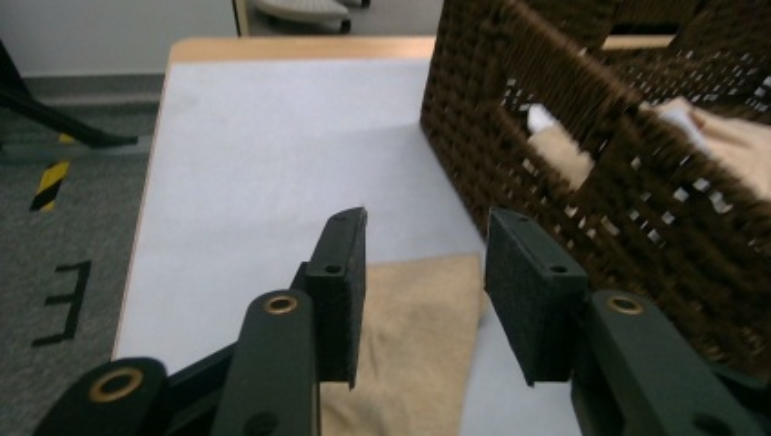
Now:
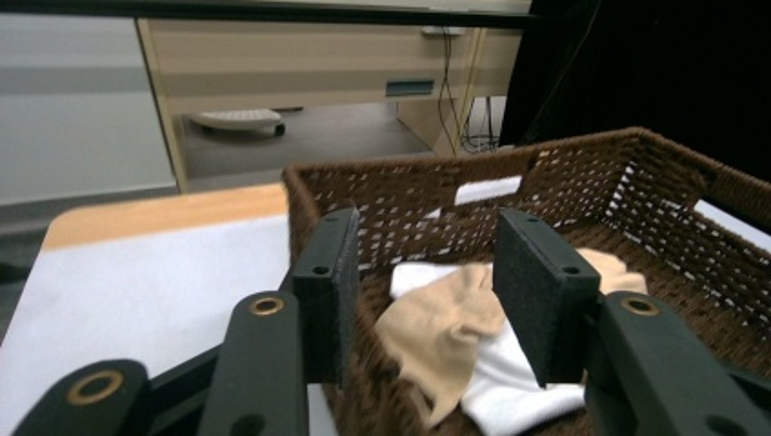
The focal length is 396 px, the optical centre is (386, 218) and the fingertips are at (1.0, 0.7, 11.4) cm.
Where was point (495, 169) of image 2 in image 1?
[658, 8]
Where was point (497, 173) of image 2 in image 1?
[659, 13]
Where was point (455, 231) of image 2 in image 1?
[597, 79]
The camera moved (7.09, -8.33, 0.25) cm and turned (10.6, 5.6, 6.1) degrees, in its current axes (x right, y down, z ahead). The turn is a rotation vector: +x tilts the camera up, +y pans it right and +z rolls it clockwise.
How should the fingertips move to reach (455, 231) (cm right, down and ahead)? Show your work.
In image 1: (597, 79)
Lens distortion: small
Without the rotation = (597, 79) rotated by (-10.6, -5.6, -6.1) degrees = (530, 144)
Shift in y = 144 - 231 = -87 px
Pixels from centre = 144 - 218 = -74 px
Depth = (focal length * move down - pixels from centre * move ahead) / shift = (396 * (-8.33) - (-74) * 0.25) / (-87) = (-3298.68 - (-18.5)) / (-87) = -3280.18 / (-87) = 37.7 cm
Right of the camera = (x - centre x) * depth / focal length = (455 - 386) * 37.7 / 396 = 6.6 cm
Down from the camera = (y - centre y) * depth / focal length = (231 - 218) * 37.7 / 396 = 1.2 cm
Offset = (right, down, depth) - fingertips = (6.6, 1.2, 37.7) - (1.0, 0.7, 11.4) = (5.6, 0.5, 26.3) cm
Between the fingers? no
